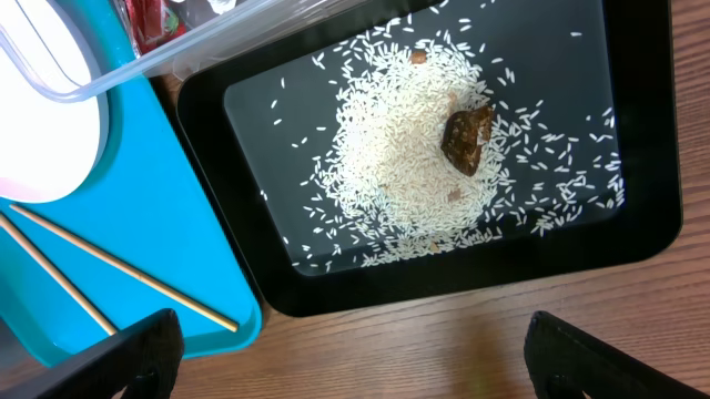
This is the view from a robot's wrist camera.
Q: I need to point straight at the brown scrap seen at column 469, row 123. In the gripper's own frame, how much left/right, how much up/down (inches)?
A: It's 2.8 inches right and 0.9 inches up.
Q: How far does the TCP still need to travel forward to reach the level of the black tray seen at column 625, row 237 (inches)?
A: About 5.2 inches along the axis.
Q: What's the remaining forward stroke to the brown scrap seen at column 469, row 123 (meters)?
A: About 0.145 meters along the axis.
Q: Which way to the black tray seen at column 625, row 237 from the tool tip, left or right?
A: Right, I think.
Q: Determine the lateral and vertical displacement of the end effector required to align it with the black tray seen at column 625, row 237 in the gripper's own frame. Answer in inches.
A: Move 7.0 inches right and 2.0 inches down.
